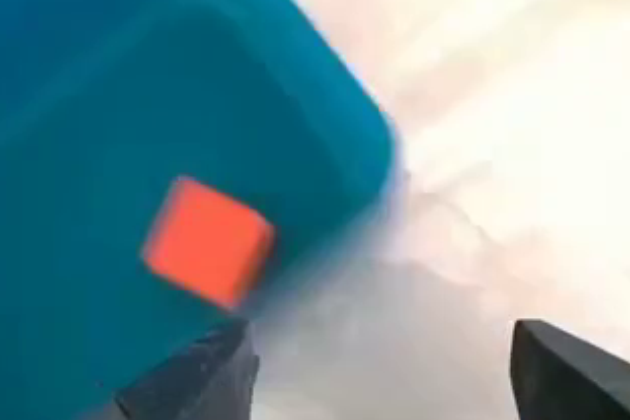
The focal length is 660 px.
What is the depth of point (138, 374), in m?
0.23
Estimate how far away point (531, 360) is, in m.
0.09
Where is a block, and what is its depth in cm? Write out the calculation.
Pixel: (205, 242)
Endpoints: (159, 219), (263, 271)
Size in pixels = √((263 − 159)² + (271 − 219)²) = 116 px
Real size ≈ 3.8 cm
Distance from the camera = focal length × real size / size in pixels = 660 × 3.8 / 116 = 21.6 cm
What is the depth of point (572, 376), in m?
0.08
